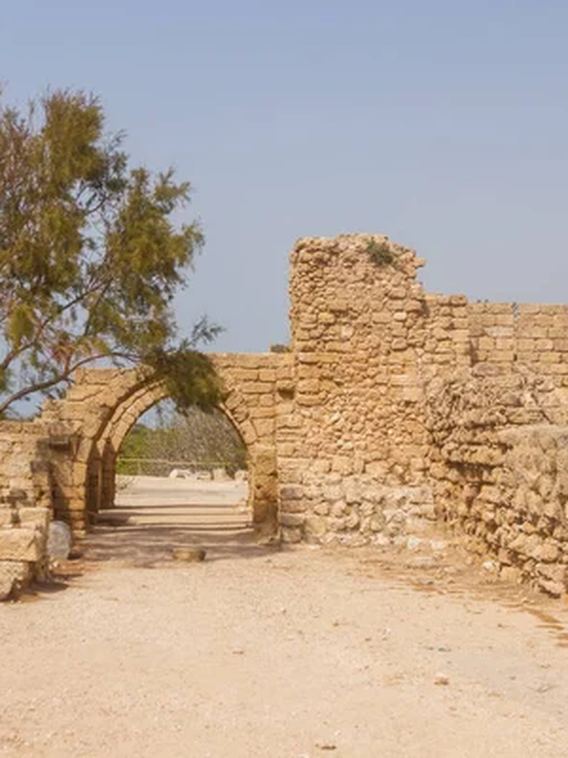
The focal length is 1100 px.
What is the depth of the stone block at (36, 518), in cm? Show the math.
Edges: (18, 519), (51, 519)
True size ≈ 36.1 cm
Apparent size = 51 - 18 = 33 px
Distance from the camera = focal length * true size / apparent size = 1100 * 36.1 / 33 = 1203.3 cm
